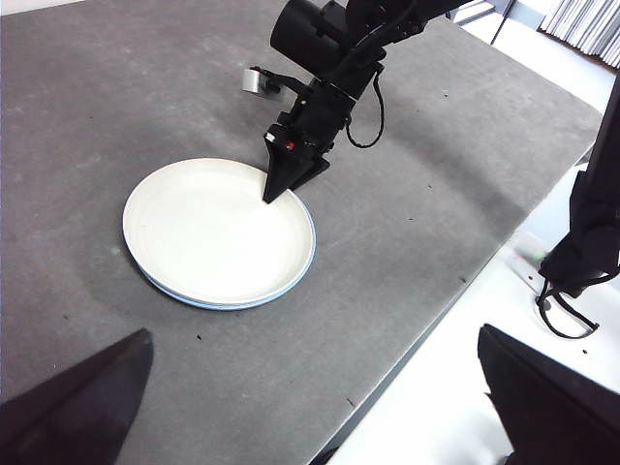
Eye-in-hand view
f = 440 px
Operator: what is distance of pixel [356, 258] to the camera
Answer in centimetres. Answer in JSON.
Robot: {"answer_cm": 53.3}
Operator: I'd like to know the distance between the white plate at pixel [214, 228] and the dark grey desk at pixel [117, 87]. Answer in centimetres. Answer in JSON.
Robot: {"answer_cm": 29.7}
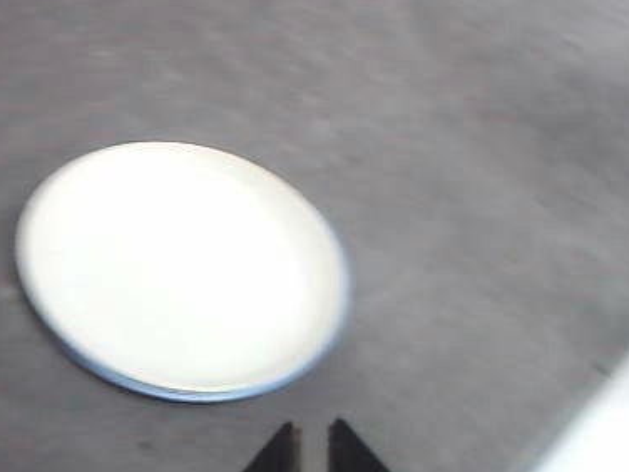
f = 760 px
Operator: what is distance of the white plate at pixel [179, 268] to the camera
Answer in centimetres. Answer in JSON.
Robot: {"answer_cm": 51.1}
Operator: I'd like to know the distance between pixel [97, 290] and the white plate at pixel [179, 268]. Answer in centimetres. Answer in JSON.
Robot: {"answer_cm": 5.6}
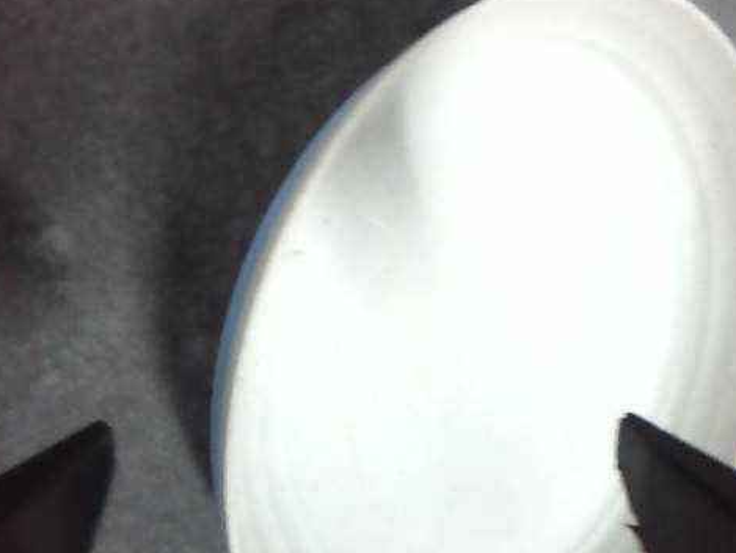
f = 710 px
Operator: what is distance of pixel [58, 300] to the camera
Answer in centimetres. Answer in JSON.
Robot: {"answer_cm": 16.1}
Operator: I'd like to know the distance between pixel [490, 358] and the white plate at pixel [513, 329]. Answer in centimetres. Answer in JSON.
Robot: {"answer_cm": 1.2}
